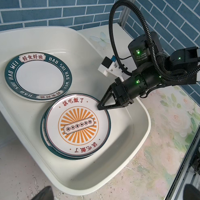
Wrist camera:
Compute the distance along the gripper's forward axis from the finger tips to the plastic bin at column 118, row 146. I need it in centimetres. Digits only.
28.1
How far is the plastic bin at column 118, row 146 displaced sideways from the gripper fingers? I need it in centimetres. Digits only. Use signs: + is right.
0.6
